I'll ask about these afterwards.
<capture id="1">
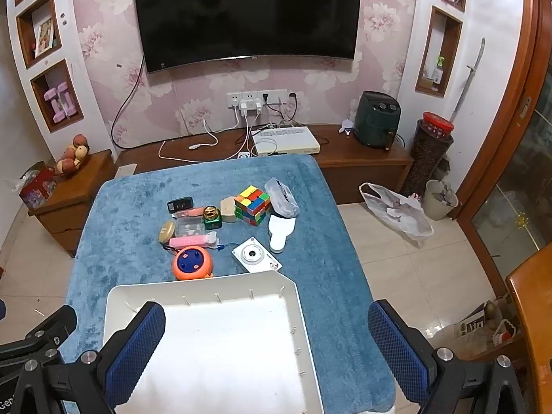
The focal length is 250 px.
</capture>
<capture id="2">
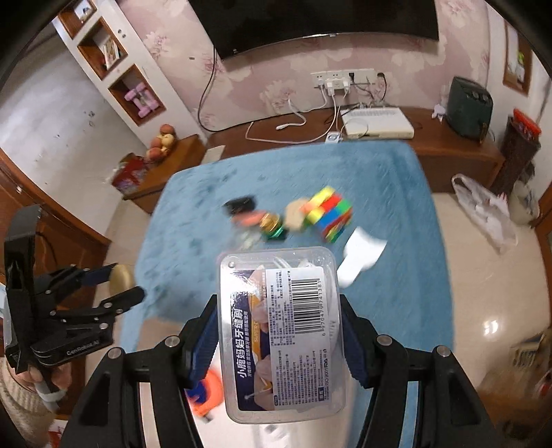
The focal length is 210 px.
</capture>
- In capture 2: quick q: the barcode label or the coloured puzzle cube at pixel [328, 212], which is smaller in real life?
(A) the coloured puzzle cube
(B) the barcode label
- (B)
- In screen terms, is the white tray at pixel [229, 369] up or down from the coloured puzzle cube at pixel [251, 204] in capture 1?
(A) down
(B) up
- (A)
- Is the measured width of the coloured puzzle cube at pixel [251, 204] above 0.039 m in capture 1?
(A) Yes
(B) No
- (A)
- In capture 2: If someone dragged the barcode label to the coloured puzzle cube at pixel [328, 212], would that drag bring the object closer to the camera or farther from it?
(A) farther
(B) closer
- (A)
